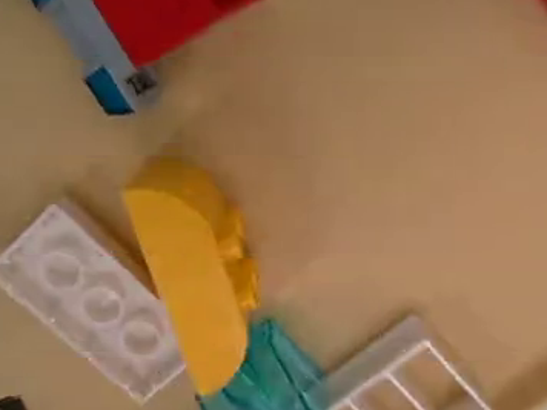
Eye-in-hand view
Okay, the point at 435,244 versus the yellow curved block near 188,281: which one's closer to the camera? Tell me briefly.
Answer:
The yellow curved block near 188,281.
Let me know the depth of the white brick near 92,300. Tell me briefly.
Answer:
The white brick near 92,300 sits about 186 mm away.
Can you estimate how far the teal block near 268,407 is from the white brick near 92,300? Tell me briefly.
Answer:
Close to 64 mm.
Give the depth of the teal block near 268,407 relative to the camera. Tell me briefly.
Answer:
I'd say 187 mm.
What's the straight distance from the yellow curved block near 188,281 over to the point at 303,74? Tell me briefly.
Answer:
Best guess: 68 mm.
How far are the point at 435,244 and the point at 291,324 from each other? Tell me briefly.
Answer:
That's roughly 55 mm.
